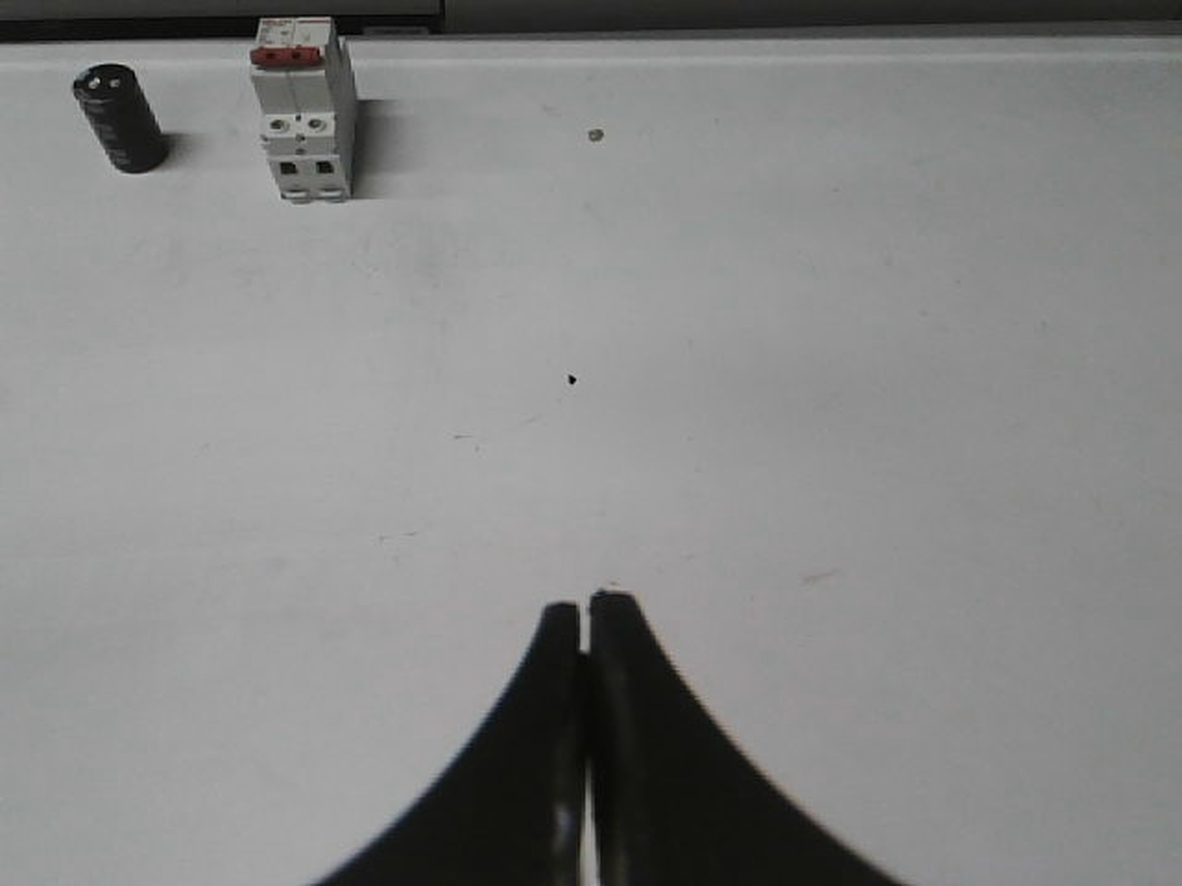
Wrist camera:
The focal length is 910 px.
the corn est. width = No corn in view.
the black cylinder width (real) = 29 millimetres.
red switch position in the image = (x=305, y=106)
